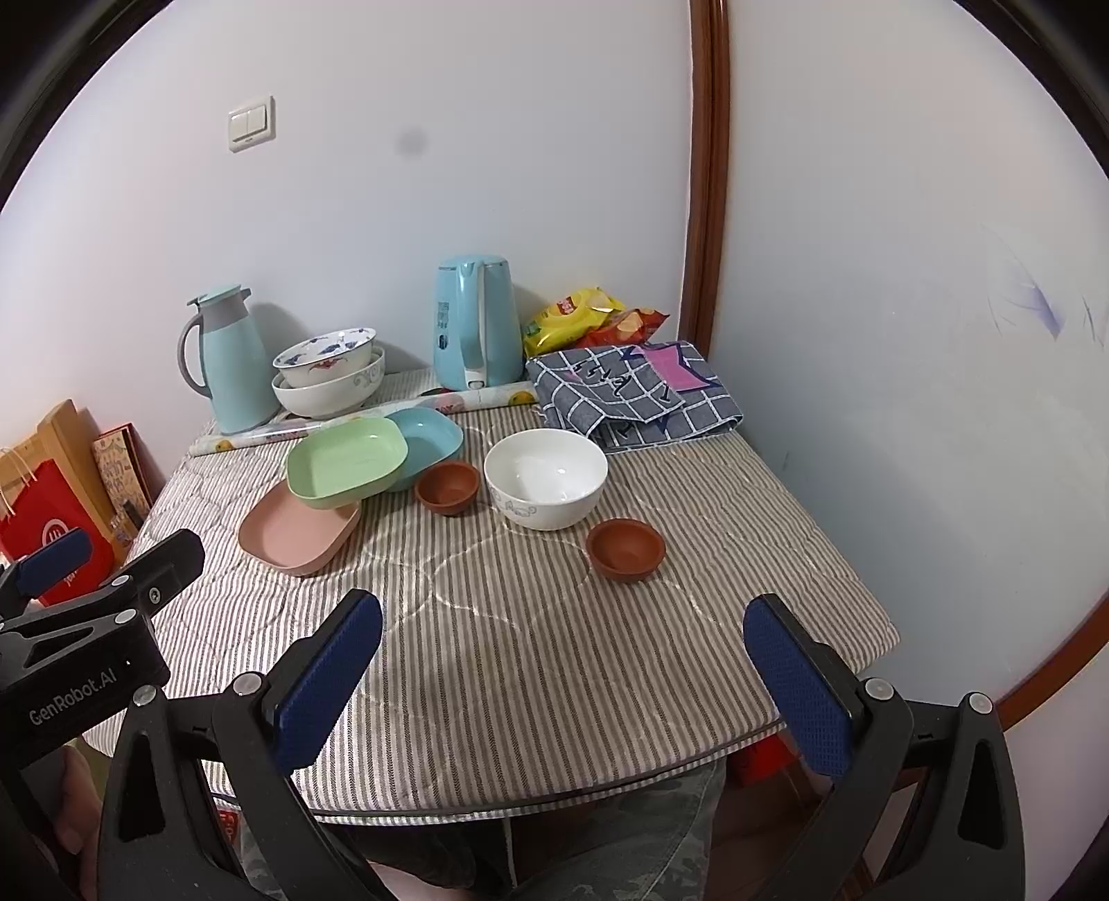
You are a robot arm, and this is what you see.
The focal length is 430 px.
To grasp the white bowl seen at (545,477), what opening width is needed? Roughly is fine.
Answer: roughly 12 cm
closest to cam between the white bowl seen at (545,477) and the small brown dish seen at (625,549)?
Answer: The nearer one is the small brown dish.
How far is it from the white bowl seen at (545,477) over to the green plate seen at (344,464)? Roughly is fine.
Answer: Around 24 cm, point to point.
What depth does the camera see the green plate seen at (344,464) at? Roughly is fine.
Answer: Around 46 cm.
